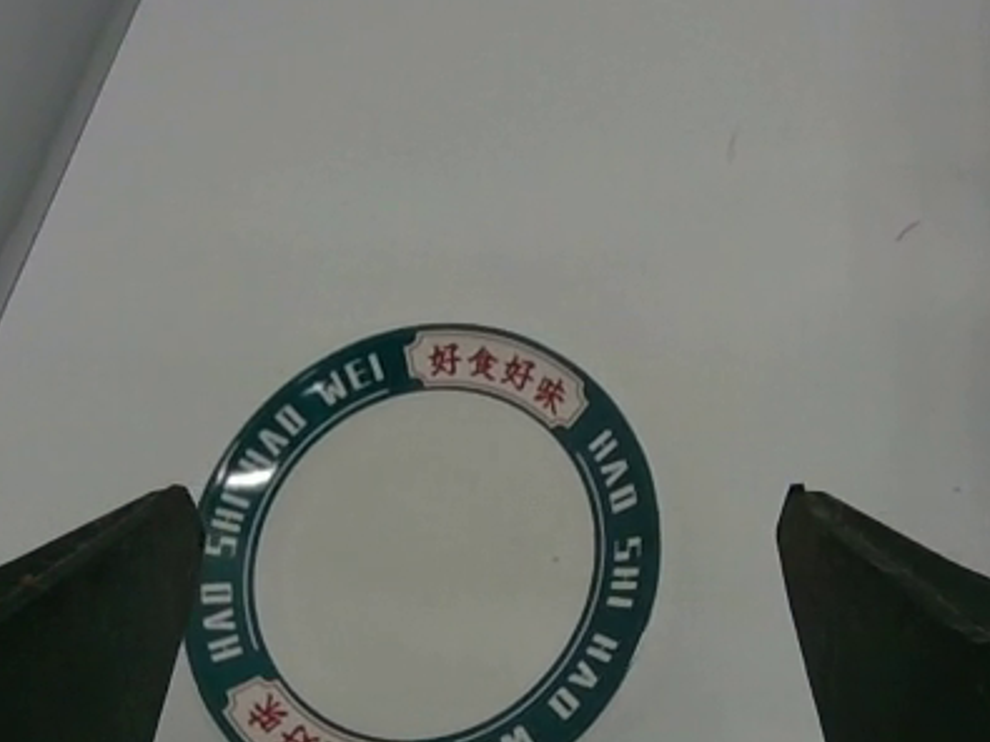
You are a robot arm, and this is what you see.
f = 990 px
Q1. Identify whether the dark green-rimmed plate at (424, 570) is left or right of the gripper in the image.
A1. left

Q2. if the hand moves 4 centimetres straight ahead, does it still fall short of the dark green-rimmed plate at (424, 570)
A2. Yes

